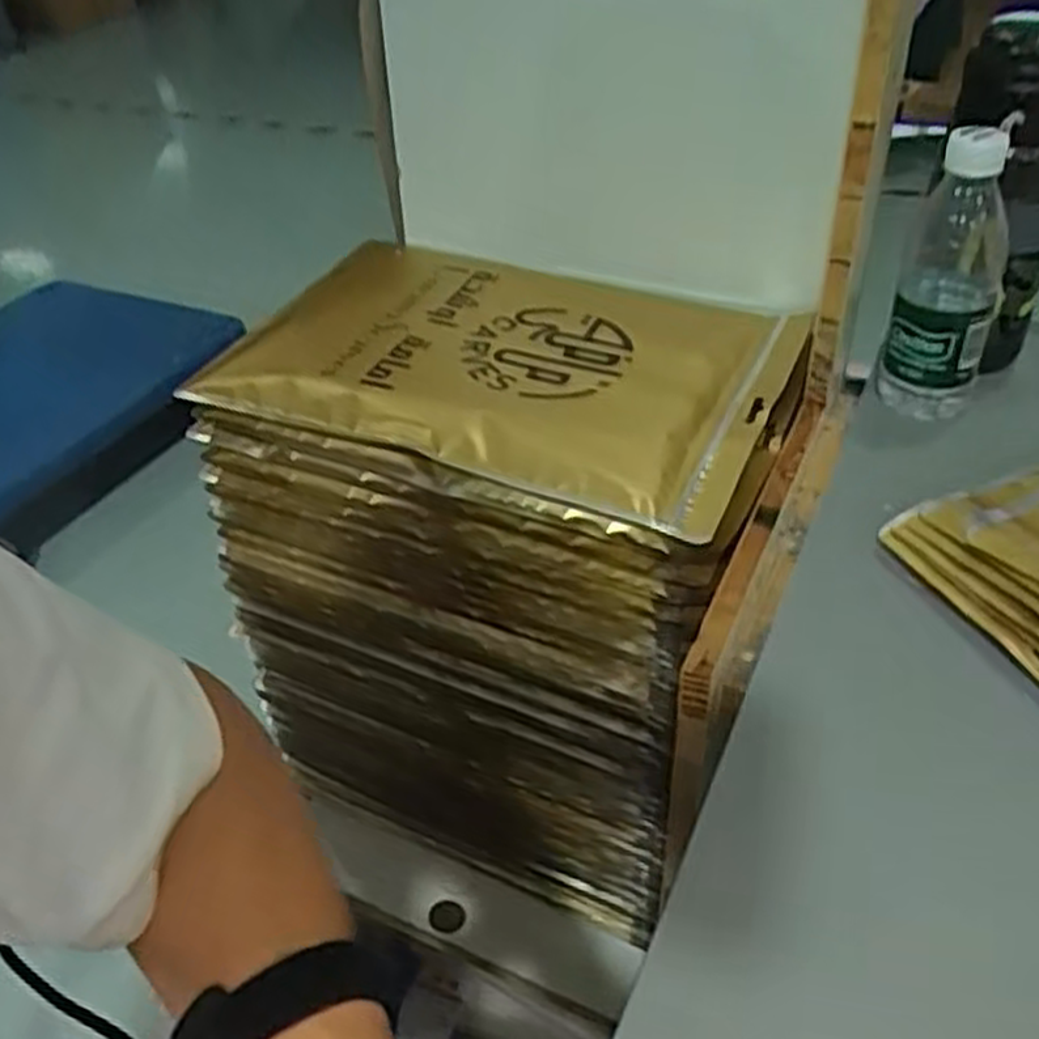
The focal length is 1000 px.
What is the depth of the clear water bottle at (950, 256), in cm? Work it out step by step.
Edges: (986, 127), (919, 418)
True span ≈ 18.7 cm
Span in pixels = √((986 − 919)² + (418 − 127)²) = 299 px
Depth = focal length × true span ÷ span in pixels = 1000 × 18.7 ÷ 299 = 62.5 cm
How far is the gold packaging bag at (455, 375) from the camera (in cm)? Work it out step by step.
Edges: (208, 363), (726, 511)
True span ≈ 35.8 cm
Span in pixels = √((726 − 208)² + (511 − 363)²) = 539 px
Depth = focal length × true span ÷ span in pixels = 1000 × 35.8 ÷ 539 = 66.4 cm
